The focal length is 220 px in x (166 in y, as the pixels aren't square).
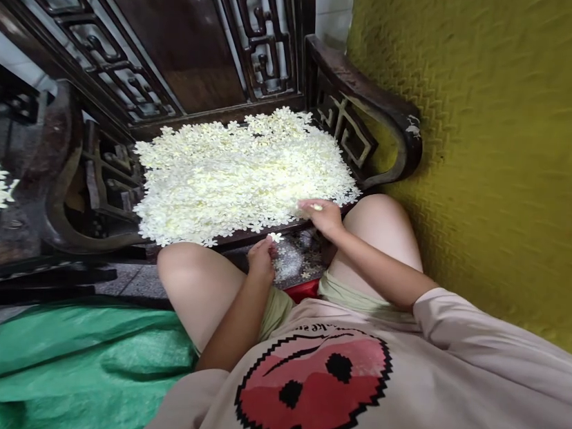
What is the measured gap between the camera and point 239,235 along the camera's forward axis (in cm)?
54.9

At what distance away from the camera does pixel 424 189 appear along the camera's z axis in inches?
16.13

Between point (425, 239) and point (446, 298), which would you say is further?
point (425, 239)

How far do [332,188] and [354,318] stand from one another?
0.391 m

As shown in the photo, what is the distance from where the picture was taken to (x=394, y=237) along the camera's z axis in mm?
401

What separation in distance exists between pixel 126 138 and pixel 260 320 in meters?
0.711

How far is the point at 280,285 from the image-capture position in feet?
2.668

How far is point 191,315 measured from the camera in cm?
37.2

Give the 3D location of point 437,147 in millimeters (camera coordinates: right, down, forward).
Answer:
(243, -142, 346)

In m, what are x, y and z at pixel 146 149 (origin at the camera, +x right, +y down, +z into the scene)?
(-0.405, -0.249, 0.664)

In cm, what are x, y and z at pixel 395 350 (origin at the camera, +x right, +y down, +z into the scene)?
(11.3, 18.6, 21.3)

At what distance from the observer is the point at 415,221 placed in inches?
18.64

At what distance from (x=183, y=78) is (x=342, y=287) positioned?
2.360 ft

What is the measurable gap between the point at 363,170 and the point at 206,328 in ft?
1.830

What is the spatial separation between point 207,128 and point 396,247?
0.673 metres

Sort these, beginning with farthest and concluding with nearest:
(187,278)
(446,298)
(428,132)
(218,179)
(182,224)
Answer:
(182,224)
(218,179)
(187,278)
(428,132)
(446,298)

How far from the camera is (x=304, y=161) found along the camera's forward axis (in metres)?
0.544

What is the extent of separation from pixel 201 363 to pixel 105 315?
43.4cm

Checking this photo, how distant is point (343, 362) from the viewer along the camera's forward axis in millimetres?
211

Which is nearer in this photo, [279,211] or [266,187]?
[266,187]

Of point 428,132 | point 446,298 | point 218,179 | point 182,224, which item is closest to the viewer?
point 446,298

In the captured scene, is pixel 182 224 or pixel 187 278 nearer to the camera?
pixel 187 278

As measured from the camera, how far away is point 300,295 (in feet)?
1.709
